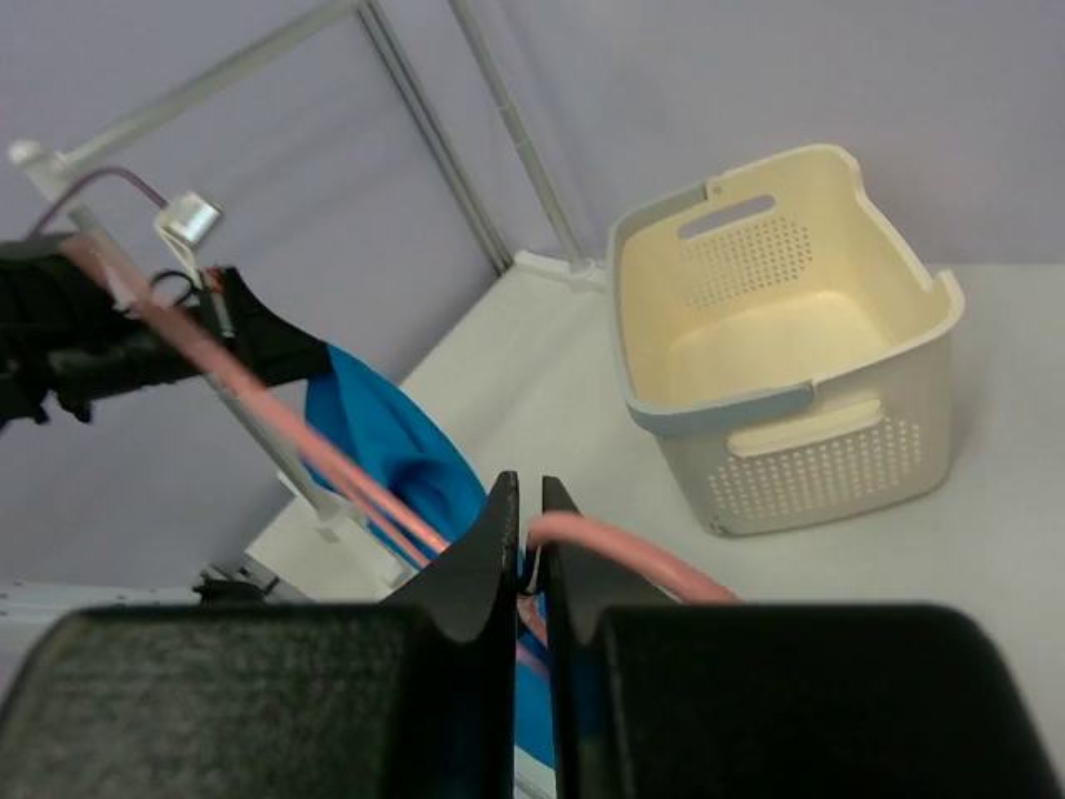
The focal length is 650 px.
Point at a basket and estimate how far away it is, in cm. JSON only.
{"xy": [782, 325], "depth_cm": 80.4}
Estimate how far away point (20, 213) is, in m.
0.735
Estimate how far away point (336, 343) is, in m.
1.053
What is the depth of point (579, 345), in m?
0.968
